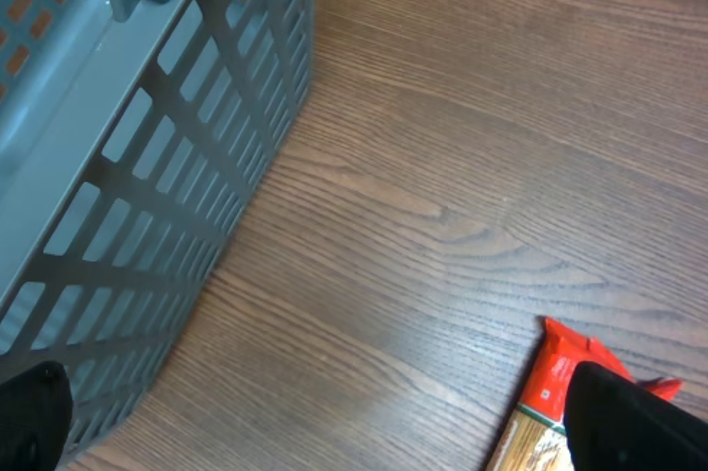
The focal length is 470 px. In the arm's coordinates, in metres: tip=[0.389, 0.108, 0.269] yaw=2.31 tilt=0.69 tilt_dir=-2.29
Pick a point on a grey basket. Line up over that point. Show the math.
Grey basket: at (72, 106)
Spot straight below the gripper: (343, 347)
Gap right in the image ≈ -0.072 m
Gap up in the image ≈ 0.075 m
Image right, in the arm's axes = (cos(yaw), sin(yaw)) = (cos(2.31), sin(2.31)) = (-0.674, 0.739)
Image up, in the arm's axes = (-sin(yaw), cos(yaw)) = (-0.739, -0.674)
Move = gap right × image right + gap up × image up = -0.072 × (-0.674, 0.739) + 0.075 × (-0.739, -0.674) = (-0.007, -0.104) m
Target = tip + move = (0.389, 0.108) + (-0.007, -0.104) = (0.382, 0.004) m
Distance to move = √((-0.007)² + (-0.104)²) = 0.104 m
Lined up before moving (within 0.02 m)? 0.104 ≥ 0.02, so no
